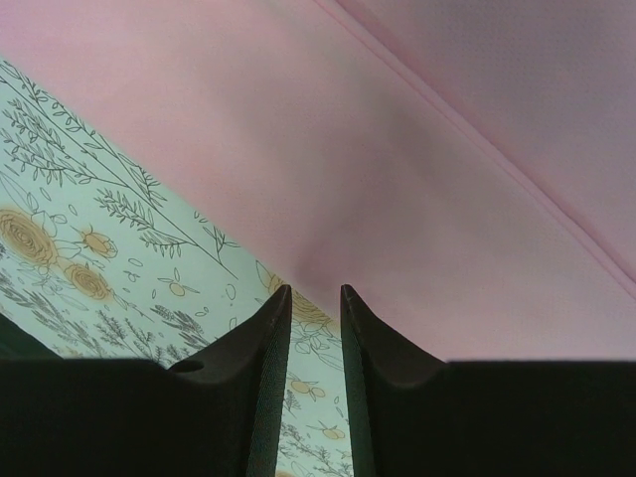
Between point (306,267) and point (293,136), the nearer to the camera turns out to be point (293,136).
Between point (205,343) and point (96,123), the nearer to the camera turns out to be point (96,123).
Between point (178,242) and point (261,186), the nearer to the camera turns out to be point (261,186).
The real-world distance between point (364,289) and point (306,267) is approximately 2.7 cm.
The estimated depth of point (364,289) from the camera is 16.8 cm.
